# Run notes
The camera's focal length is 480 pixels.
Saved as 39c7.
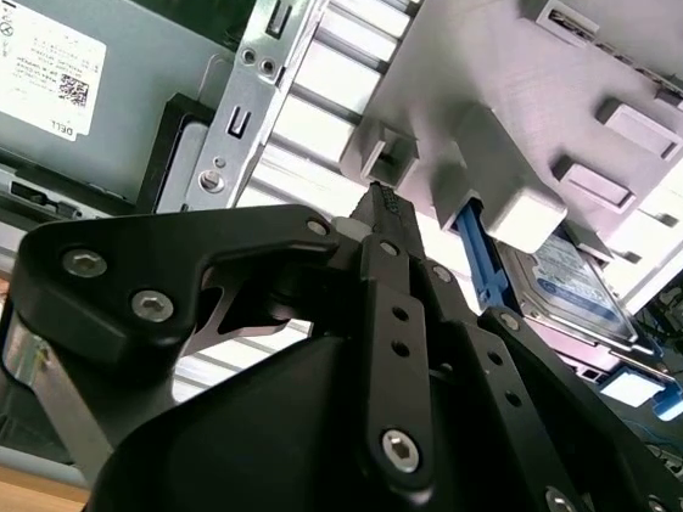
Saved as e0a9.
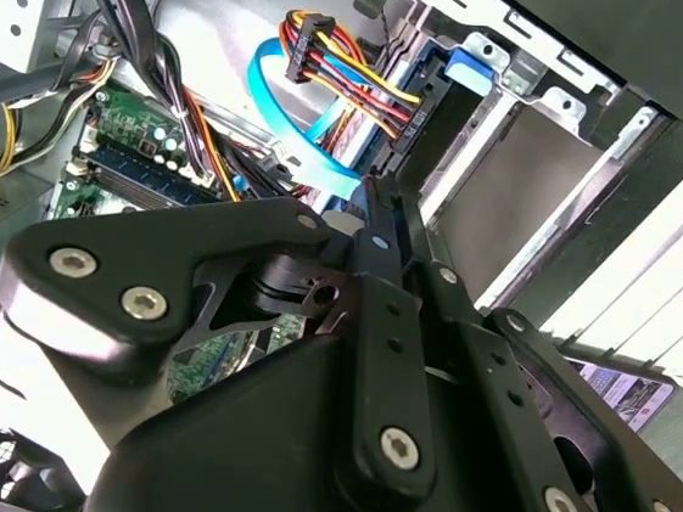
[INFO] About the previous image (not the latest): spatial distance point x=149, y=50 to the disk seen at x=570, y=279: 25 cm
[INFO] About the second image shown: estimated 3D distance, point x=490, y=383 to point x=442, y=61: 13 cm
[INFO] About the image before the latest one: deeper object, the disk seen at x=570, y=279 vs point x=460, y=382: the disk seen at x=570, y=279
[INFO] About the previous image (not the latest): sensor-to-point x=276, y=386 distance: 7 cm
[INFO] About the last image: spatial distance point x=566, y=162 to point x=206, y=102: 23 cm
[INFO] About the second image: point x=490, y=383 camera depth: 9 cm
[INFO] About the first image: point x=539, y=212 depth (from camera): 21 cm
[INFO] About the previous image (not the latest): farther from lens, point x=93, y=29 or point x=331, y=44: point x=331, y=44
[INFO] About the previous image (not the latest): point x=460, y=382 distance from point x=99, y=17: 17 cm
